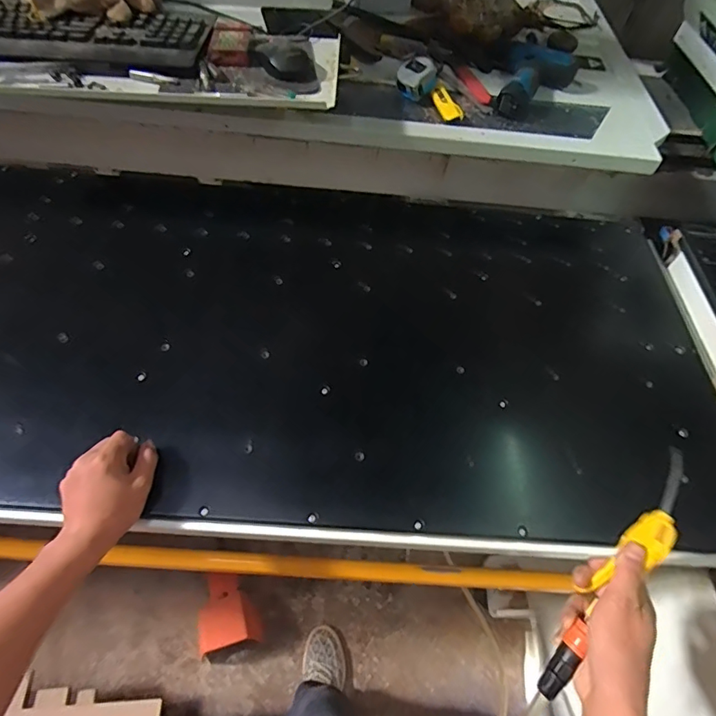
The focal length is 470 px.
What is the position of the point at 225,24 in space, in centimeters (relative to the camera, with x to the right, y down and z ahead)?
(-19.5, -49.0, 67.2)

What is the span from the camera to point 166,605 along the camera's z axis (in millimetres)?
1372

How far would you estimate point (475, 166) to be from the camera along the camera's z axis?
1.124 m

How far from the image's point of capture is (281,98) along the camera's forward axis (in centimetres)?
61.0

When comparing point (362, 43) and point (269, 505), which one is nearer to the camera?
point (269, 505)

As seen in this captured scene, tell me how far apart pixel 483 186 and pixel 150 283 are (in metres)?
0.837

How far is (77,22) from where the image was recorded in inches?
25.33

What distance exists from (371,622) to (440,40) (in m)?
1.462

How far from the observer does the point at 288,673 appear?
1.318 metres

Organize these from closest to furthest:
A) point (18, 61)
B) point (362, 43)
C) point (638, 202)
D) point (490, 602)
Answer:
point (18, 61), point (362, 43), point (638, 202), point (490, 602)

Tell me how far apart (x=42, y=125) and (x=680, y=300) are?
1.430 metres

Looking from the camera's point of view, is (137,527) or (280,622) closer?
(137,527)

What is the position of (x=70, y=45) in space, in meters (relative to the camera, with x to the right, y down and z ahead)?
(-0.389, -0.423, 0.622)

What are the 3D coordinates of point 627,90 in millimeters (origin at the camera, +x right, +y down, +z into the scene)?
(523, -523, 895)

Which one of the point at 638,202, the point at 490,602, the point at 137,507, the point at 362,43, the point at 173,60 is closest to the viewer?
the point at 137,507

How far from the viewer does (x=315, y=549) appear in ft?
2.455

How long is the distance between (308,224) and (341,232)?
0.060 meters

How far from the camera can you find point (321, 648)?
1310 mm

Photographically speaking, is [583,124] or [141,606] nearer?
[583,124]

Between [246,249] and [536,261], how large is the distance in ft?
1.641

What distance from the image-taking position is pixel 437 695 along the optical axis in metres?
1.306

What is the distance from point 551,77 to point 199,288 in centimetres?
73.7

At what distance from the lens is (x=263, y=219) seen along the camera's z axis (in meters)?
0.832
